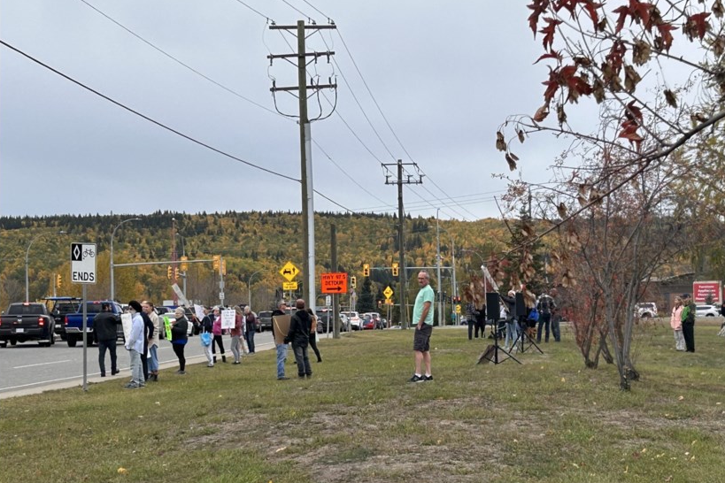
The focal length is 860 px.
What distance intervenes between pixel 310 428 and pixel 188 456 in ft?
6.22

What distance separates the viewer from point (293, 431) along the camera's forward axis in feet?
33.8

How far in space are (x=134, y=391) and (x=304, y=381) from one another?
335cm

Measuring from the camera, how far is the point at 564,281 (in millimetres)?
4224

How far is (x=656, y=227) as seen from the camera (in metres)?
14.8

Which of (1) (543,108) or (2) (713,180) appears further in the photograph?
(2) (713,180)

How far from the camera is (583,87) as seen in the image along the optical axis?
3.14 meters

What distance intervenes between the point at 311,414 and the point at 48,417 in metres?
4.32

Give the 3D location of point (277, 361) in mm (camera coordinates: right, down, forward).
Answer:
(-1792, 2531, 18203)

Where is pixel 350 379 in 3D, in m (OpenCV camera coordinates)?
(-0.22, 2.69, 16.74)

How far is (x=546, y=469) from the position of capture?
7784 mm

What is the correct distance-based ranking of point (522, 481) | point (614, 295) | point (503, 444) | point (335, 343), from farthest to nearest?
point (335, 343) → point (614, 295) → point (503, 444) → point (522, 481)

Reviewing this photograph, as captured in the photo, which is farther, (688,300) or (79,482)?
(688,300)

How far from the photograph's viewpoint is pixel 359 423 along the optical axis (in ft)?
34.9

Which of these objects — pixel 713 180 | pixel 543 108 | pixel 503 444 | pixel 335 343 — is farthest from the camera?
pixel 335 343

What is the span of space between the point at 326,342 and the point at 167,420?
27.1m

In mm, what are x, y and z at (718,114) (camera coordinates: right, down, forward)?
(1406, -502, 3375)

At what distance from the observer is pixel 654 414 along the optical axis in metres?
11.2

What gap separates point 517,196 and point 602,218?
204 inches

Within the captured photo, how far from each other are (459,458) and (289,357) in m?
18.9

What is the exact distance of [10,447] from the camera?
34.0 feet

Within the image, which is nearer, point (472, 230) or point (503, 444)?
point (503, 444)

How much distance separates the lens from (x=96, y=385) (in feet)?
61.5
